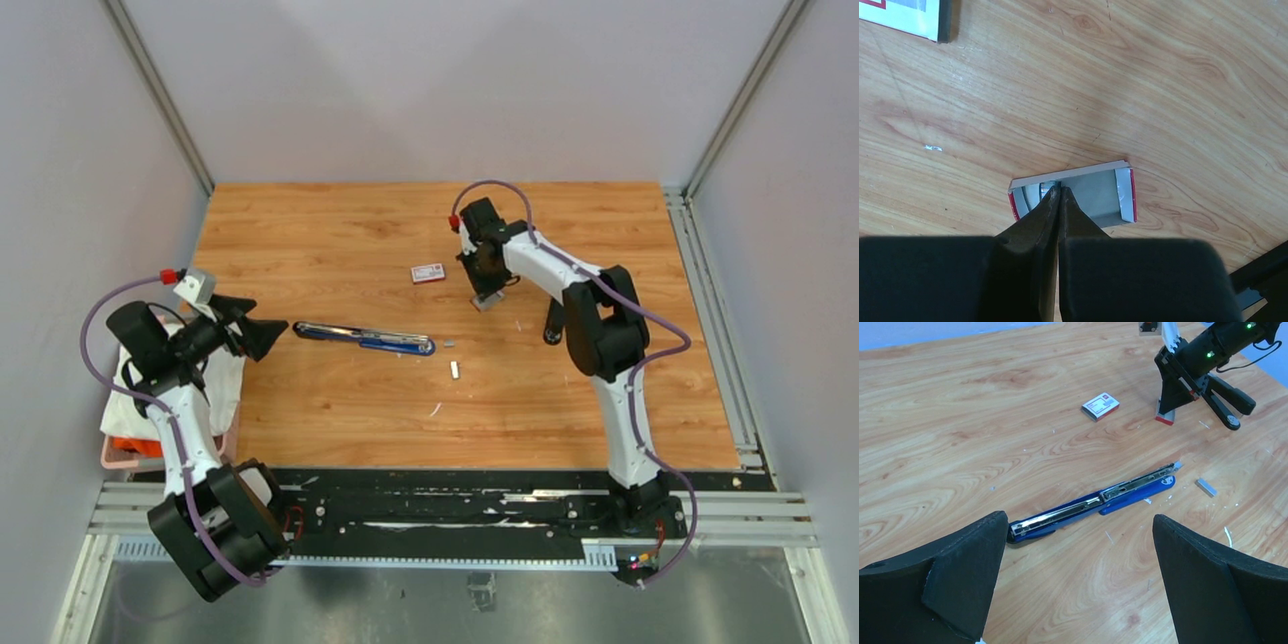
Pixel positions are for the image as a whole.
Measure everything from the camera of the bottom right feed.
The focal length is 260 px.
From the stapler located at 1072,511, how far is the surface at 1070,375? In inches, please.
It comes to 12.5 in.

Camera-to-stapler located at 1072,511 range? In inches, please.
Roughly 13.7 in from the viewpoint.

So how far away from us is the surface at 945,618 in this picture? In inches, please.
The depth is 3.4 in.

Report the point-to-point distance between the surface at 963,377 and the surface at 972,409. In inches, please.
Just about 3.2 in.

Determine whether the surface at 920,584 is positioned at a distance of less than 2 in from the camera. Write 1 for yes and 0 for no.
0

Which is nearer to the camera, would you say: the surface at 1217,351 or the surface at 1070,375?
I'd say the surface at 1217,351.

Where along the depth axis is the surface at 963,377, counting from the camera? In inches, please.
The surface at 963,377 sits about 18.2 in away.

